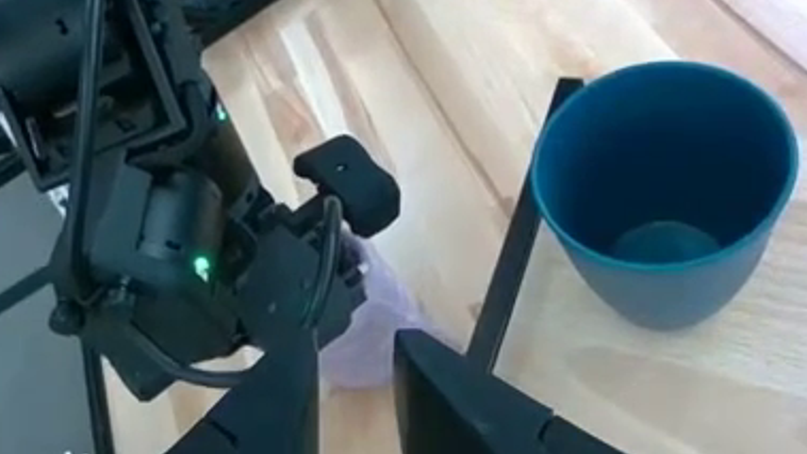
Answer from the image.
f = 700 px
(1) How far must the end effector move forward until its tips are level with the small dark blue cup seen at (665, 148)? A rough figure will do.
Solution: About 0.17 metres.
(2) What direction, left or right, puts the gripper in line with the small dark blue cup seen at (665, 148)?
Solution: Right.
